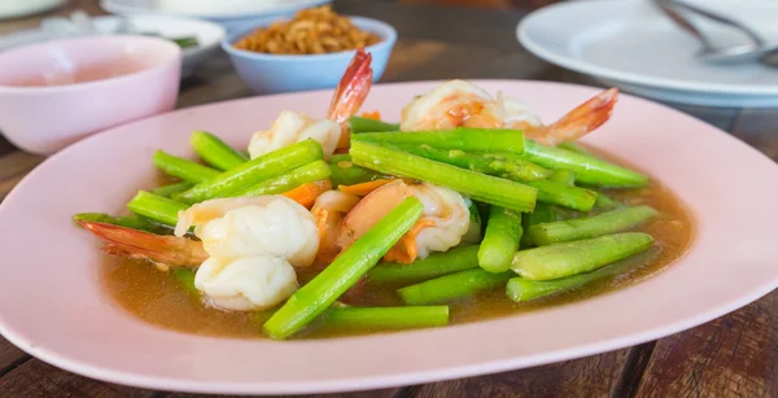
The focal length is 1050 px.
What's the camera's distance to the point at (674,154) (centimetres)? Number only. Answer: 42.3
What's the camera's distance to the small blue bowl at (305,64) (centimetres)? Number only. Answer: 51.5
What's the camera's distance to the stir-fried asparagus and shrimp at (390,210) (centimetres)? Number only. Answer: 34.9
